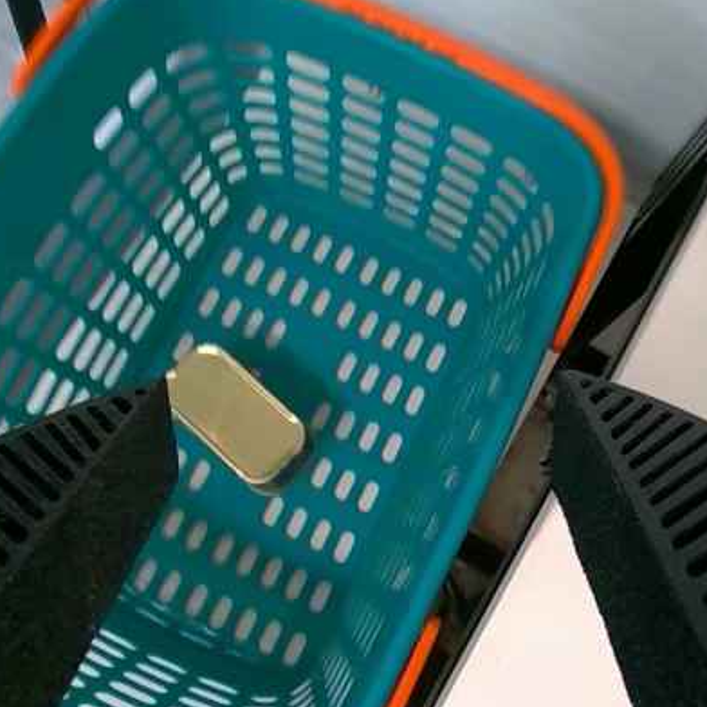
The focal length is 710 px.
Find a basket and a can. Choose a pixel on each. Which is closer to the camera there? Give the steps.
Basket: at (159, 11), depth ≈ 34.0 cm
Can: at (238, 415), depth ≈ 43.6 cm
Comparison: 34.0 < 43.6
Answer: basket
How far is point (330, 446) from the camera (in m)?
0.484
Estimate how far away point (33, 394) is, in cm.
39.3
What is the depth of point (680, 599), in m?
0.081
